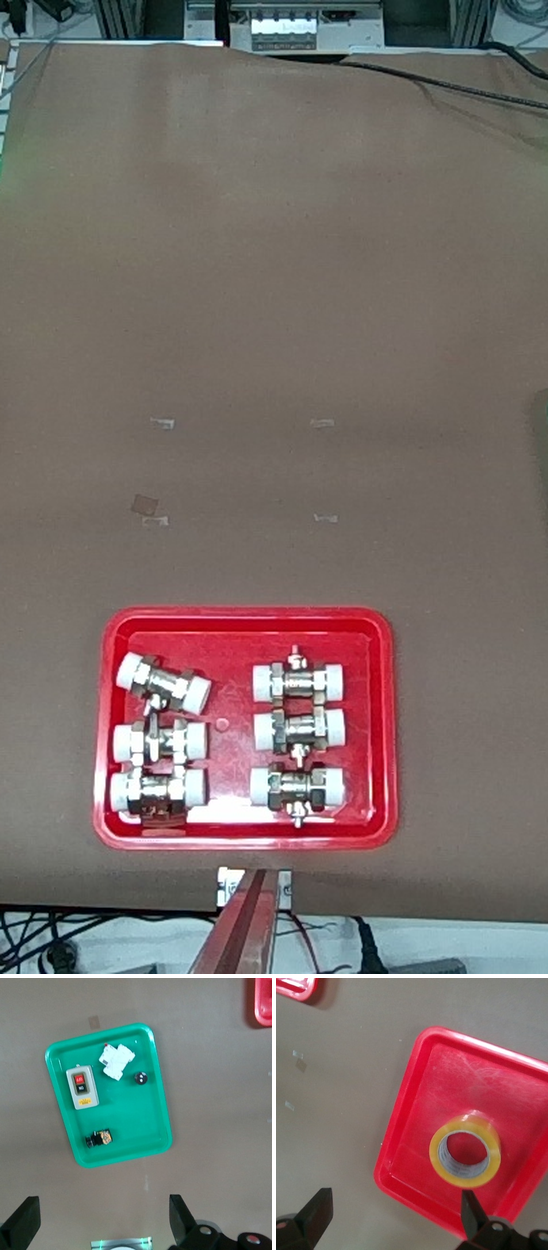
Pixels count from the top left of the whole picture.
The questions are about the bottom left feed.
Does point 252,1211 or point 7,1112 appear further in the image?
point 252,1211

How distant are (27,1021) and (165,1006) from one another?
0.33m

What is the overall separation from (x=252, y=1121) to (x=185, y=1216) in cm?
57.6

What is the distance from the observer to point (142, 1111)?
0.59 metres

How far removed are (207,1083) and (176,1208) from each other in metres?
0.50

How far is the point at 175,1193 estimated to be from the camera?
2.147 ft

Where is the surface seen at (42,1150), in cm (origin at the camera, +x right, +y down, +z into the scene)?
(-26.0, 10.0, 58.9)

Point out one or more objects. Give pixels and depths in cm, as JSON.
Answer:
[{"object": "green tray", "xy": [157, 1108], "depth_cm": 58.4}]

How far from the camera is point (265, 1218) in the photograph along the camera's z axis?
69.9 centimetres

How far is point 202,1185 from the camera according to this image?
0.65 m

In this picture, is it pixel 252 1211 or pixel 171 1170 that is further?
pixel 252 1211

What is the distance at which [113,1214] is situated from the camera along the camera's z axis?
657 millimetres

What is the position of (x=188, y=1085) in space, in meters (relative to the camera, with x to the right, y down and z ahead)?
(0.133, -0.072, 0.579)

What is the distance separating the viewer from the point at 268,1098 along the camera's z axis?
60.5 centimetres

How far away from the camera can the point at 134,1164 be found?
621 mm

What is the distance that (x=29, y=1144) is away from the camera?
583mm

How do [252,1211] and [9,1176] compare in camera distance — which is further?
[252,1211]

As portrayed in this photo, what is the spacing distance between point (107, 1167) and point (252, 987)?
0.58 m
